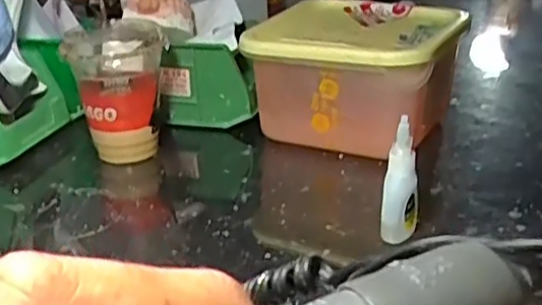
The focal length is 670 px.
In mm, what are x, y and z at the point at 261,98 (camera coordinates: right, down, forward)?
(-9, -52, 638)

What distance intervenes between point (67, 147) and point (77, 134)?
0.77 inches

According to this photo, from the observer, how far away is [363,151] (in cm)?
59.3

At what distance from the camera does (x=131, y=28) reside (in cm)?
62.4

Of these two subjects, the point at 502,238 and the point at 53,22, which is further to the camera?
the point at 53,22

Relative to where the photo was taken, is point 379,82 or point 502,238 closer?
point 502,238

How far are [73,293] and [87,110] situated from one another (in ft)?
1.60

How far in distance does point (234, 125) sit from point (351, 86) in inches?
5.82

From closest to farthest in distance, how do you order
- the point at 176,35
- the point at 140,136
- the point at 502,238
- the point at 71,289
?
the point at 71,289 < the point at 502,238 < the point at 140,136 < the point at 176,35

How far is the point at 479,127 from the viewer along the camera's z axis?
63.1 centimetres

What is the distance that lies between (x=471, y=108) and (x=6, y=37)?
1.486 feet

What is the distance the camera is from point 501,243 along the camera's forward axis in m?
0.47

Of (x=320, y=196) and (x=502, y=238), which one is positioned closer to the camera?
(x=502, y=238)

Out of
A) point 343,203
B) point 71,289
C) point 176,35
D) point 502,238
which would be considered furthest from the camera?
point 176,35

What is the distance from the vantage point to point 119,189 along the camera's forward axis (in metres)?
0.61

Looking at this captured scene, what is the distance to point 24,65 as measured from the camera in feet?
2.09

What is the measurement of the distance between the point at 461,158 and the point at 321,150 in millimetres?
121

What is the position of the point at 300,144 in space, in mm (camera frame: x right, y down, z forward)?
(27, -7, 626)

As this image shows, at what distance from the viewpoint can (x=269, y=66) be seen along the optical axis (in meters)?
0.60

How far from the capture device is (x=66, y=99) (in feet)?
2.25

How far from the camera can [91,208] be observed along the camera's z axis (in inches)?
21.70

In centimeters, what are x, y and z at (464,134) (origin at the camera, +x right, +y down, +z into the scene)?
(17.6, -1.6, 61.8)

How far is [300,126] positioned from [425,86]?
0.434 ft
